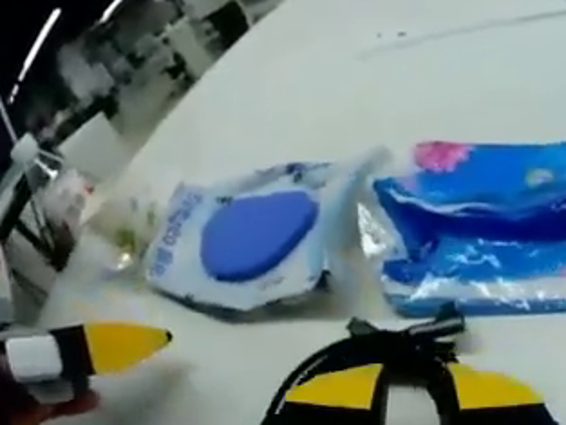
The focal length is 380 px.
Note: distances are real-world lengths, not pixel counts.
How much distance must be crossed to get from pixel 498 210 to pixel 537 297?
0.149 ft

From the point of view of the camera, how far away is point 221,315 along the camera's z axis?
26.0 centimetres

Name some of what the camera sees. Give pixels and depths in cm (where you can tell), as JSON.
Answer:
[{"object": "coiled black cable", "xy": [411, 349]}, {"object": "wipes pack", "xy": [246, 241], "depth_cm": 27.6}]

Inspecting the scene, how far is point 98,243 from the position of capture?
51.7 cm

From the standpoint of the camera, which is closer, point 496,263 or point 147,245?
point 496,263

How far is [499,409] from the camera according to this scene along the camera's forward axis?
0.07 metres

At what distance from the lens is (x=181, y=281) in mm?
303

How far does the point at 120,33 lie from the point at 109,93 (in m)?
0.79

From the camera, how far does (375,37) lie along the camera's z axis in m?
0.44

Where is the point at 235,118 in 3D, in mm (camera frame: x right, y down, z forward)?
(-66, -121, 498)

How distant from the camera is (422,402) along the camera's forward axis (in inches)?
5.73

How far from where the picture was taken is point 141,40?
4.11 metres

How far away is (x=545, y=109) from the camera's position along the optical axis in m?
0.20

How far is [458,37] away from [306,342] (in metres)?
0.33

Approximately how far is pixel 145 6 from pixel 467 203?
5159mm

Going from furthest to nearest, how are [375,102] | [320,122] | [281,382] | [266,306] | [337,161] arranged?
[320,122] → [375,102] → [337,161] → [266,306] → [281,382]

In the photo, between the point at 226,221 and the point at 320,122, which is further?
the point at 320,122

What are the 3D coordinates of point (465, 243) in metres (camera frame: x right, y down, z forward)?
(0.088, 0.016, 0.172)
